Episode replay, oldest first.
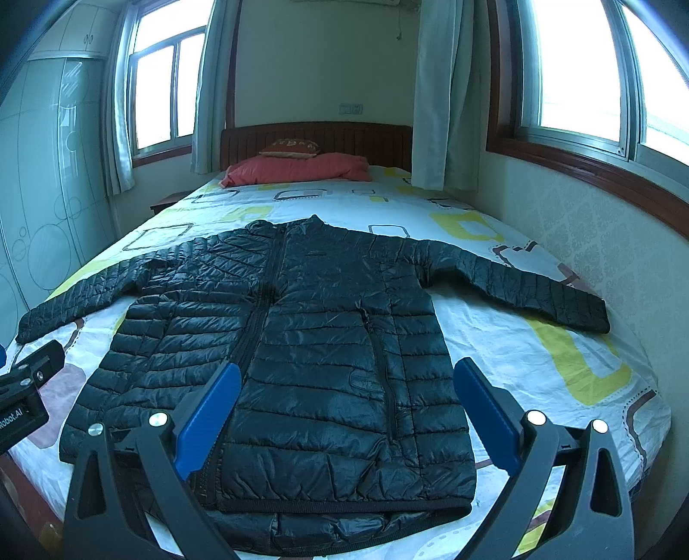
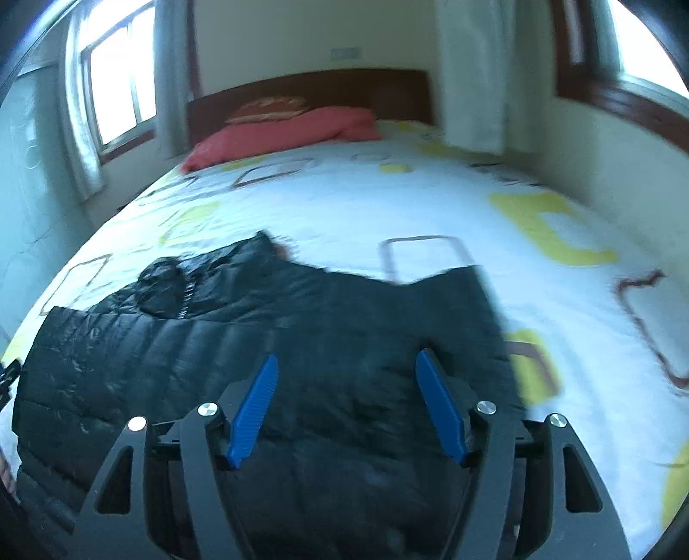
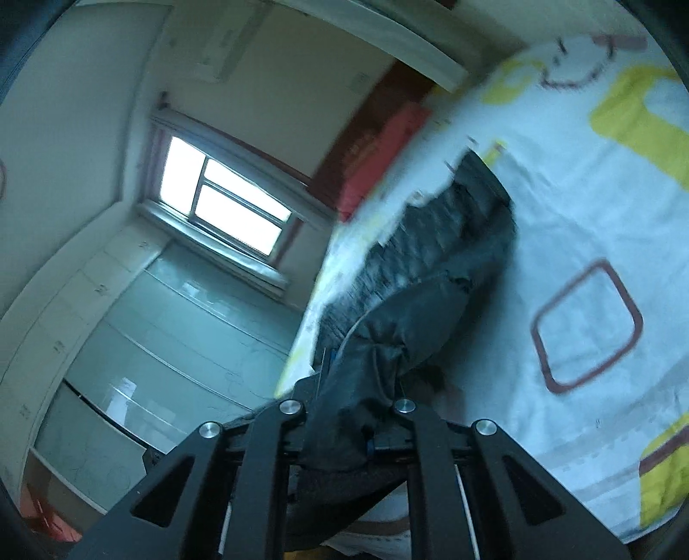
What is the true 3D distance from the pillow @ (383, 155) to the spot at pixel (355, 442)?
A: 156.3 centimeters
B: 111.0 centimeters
A
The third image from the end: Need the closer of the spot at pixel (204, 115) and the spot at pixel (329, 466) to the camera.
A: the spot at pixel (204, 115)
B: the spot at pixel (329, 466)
B
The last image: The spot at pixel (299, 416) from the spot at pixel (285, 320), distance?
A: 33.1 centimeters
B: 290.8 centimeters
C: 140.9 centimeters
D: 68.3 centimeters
B
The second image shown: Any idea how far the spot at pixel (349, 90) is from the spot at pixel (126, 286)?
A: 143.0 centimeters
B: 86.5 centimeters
A
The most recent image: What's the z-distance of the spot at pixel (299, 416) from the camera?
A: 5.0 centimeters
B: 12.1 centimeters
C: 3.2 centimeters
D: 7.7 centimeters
D
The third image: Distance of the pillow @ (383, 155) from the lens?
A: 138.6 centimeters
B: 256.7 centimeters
A
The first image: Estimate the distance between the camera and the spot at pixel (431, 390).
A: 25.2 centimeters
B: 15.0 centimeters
A
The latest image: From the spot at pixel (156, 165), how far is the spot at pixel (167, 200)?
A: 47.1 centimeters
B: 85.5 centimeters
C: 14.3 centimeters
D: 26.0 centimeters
A
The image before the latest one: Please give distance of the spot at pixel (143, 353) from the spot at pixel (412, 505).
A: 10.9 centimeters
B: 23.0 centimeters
B
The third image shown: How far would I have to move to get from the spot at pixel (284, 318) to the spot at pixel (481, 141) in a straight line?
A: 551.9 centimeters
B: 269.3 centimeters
B
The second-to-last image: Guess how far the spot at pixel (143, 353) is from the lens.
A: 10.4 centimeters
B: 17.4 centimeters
B
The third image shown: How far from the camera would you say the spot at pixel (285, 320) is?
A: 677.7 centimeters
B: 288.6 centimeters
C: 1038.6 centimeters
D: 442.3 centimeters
B
